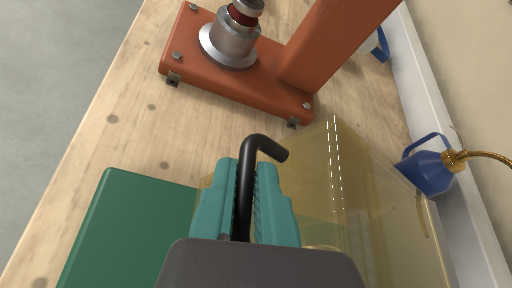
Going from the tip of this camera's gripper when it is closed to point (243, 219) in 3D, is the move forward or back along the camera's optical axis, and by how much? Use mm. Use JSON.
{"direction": "back", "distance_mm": 30}

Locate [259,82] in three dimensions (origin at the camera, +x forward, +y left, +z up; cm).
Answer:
(47.4, -0.6, 10.0)

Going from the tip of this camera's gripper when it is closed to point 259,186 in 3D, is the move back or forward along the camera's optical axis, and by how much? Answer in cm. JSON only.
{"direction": "back", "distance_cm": 3.1}

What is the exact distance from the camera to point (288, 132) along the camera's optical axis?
0.489 meters

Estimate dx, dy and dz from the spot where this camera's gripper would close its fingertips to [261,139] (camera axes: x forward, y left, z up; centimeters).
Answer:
(0.2, -0.9, 1.9)

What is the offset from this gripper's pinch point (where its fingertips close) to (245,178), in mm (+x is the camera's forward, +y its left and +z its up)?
(-18, 0, -1)

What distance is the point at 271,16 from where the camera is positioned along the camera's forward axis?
25.31 inches

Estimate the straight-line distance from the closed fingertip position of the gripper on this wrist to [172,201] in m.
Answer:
0.158

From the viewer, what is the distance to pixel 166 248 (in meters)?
0.273

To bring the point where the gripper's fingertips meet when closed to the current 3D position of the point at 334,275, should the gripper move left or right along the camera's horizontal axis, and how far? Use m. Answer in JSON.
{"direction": "right", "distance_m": 0.018}

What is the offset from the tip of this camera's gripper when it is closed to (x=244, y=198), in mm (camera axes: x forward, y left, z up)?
(-24, 0, -10)

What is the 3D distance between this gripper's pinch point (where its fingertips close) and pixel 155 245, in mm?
156

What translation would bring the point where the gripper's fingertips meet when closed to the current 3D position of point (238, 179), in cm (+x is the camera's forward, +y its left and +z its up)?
(-1.7, 0.3, -0.2)

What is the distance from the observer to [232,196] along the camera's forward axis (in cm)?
12.5

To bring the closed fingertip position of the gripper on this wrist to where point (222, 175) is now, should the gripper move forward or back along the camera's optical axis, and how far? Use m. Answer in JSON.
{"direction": "back", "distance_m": 0.026}

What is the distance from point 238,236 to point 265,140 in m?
0.060

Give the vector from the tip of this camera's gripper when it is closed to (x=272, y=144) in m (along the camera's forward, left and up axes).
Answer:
(0.008, -0.016, 0.016)

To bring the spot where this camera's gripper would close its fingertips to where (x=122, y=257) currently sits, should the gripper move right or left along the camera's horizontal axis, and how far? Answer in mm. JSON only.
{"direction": "left", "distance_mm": 111}
